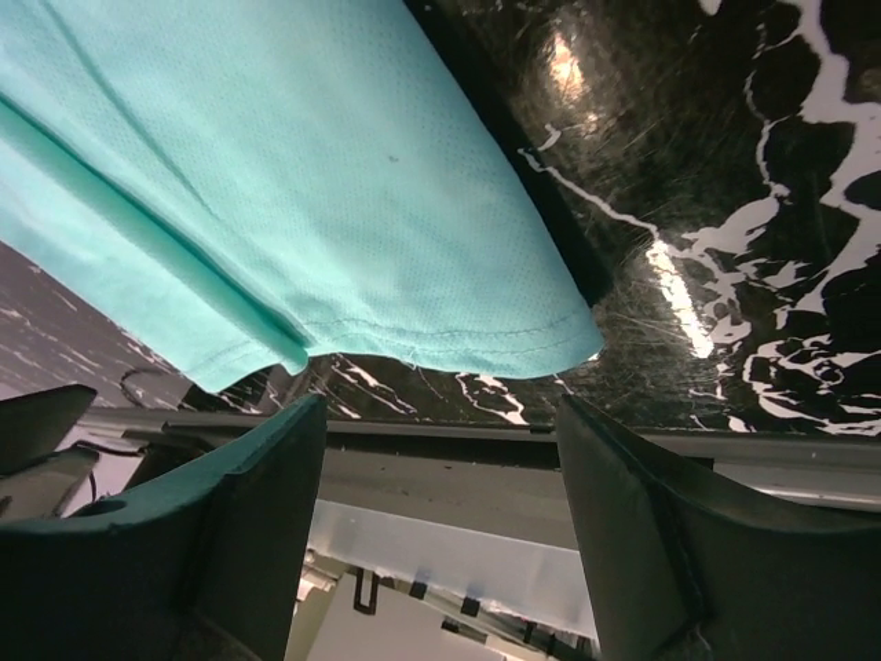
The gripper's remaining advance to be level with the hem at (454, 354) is 17 millimeters.
